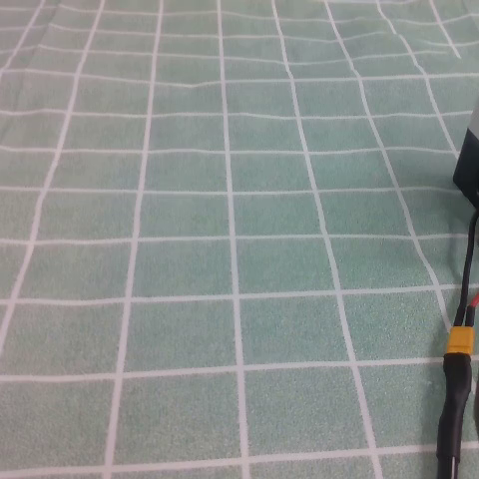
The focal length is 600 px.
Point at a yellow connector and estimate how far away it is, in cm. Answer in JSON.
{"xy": [460, 341], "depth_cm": 26.0}
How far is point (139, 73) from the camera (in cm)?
42.4
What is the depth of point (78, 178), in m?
0.334
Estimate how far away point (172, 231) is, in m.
0.309
